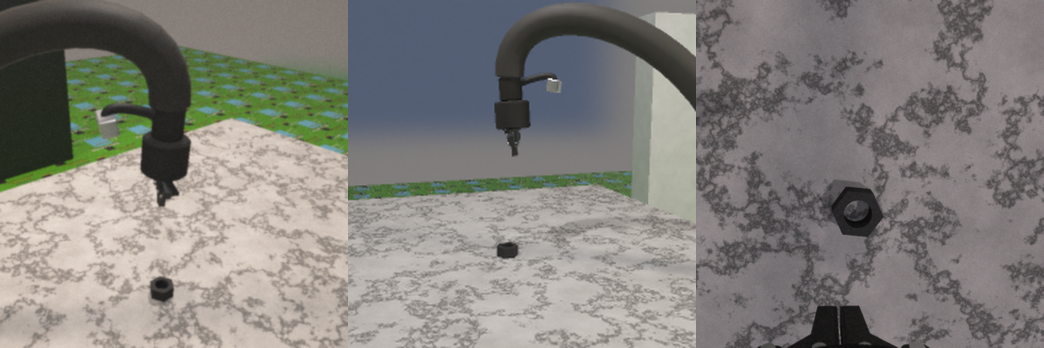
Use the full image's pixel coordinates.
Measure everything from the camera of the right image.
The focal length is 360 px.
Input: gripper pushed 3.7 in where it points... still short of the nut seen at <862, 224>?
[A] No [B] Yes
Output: B
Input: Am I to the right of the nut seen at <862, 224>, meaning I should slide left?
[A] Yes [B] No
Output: B
